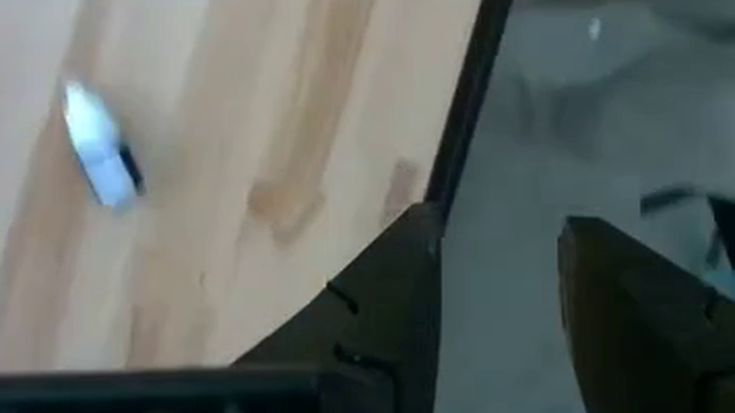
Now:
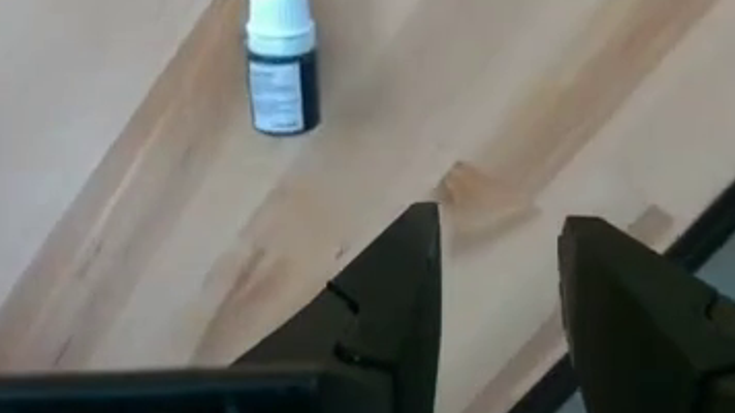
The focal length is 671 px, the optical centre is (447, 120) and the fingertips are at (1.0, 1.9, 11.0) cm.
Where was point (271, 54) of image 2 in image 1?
[97, 155]
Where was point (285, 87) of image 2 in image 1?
[116, 175]
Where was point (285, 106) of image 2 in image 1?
[121, 188]
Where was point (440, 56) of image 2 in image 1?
[211, 117]
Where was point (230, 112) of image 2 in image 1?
[82, 207]
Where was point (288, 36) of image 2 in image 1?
[103, 138]
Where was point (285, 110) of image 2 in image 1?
[122, 191]
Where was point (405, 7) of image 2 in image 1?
[174, 91]
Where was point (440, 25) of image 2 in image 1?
[203, 96]
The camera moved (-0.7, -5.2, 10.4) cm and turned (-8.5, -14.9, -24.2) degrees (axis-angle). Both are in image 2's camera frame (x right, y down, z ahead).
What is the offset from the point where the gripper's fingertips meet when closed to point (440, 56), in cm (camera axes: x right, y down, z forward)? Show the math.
Same point in image 1: (211, 117)
Lens distortion: small
With the camera's turn undone = (211, 117) rotated by (8.5, 14.9, 24.2) degrees = (428, -37)
Shift in y = -37 - 56 = -93 px
Pixels from centre = -37 - 120 = -157 px
Depth = (focal length × move down - pixels from centre × move ahead) / shift = (671 × (-5.2) - (-157) × 10.4) / (-93) = (-3489.2 - (-1632.8)) / (-93) = -1856.4 / (-93) = 20.0 cm
Right of the camera = (x - centre x) × depth / focal length = (440 - 447) × 20.0 / 671 = -0.2 cm
Down from the camera = (y - centre y) × depth / focal length = (56 - 120) × 20.0 / 671 = -1.9 cm
From the fingertips = (right, down, depth) - fingertips = (-0.2, -1.9, 20.0) - (1.0, 1.9, 11.0) = (-1.2, -3.8, 9.0) cm
Between the fingers? no
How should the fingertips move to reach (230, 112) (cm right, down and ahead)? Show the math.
Same point in image 1: (82, 207)
Lens distortion: small
With the camera's turn undone = (82, 207) rotated by (8.5, 14.9, 24.2) degrees = (295, -3)
Shift in y = -3 - 112 = -115 px
Pixels from centre = -3 - 120 = -123 px
Depth = (focal length × move down - pixels from centre × move ahead) / shift = (671 × (-5.2) - (-123) × 10.4) / (-115) = (-3489.2 - (-1279.2)) / (-115) = -2210 / (-115) = 19.2 cm
Right of the camera = (x - centre x) × depth / focal length = (230 - 447) × 19.2 / 671 = -6.2 cm
Down from the camera = (y - centre y) × depth / focal length = (112 - 120) × 19.2 / 671 = -0.2 cm
From the fingertips = (right, down, depth) - fingertips = (-6.2, -0.2, 19.2) - (1.0, 1.9, 11.0) = (-7.2, -2.1, 8.2) cm
Between the fingers? no
